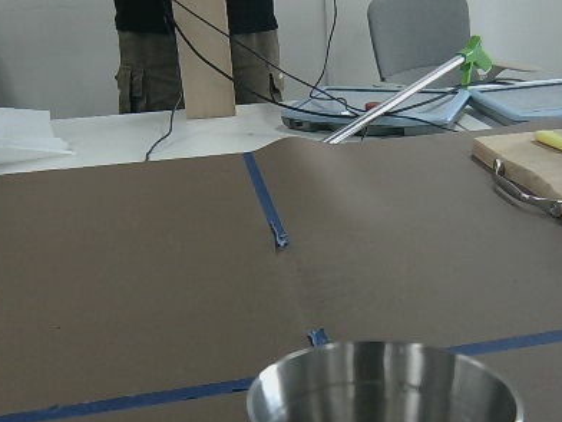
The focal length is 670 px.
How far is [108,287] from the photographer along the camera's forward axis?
1.436 feet

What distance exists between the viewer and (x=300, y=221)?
0.522 meters

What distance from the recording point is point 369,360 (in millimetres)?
201

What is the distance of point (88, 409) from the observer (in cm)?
32.0

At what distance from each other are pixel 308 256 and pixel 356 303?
0.075 m

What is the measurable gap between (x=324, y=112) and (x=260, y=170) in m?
0.528

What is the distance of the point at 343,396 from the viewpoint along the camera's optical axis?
0.198m

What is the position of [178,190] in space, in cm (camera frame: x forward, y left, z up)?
(60.7, 9.1, 1.8)

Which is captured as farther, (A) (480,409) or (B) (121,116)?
(B) (121,116)

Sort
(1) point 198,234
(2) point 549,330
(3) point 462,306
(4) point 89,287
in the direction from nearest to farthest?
(2) point 549,330
(3) point 462,306
(4) point 89,287
(1) point 198,234

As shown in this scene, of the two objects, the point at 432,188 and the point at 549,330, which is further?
the point at 432,188

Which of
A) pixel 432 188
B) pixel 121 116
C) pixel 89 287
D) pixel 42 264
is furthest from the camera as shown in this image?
pixel 121 116

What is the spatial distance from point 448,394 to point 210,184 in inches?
17.46

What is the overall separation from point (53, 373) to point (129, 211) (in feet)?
0.753

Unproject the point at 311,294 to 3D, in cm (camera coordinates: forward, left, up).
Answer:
(41.1, -1.9, -5.2)

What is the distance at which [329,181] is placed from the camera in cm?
60.4

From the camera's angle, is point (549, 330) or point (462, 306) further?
point (462, 306)

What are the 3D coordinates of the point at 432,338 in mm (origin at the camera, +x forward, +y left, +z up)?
(357, -83, -69)

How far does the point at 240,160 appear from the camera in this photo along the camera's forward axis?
0.678m

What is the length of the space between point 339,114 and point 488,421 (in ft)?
3.166

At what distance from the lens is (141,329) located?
1.269 feet

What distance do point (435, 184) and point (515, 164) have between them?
0.070 meters

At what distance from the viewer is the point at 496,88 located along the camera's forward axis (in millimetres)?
1265
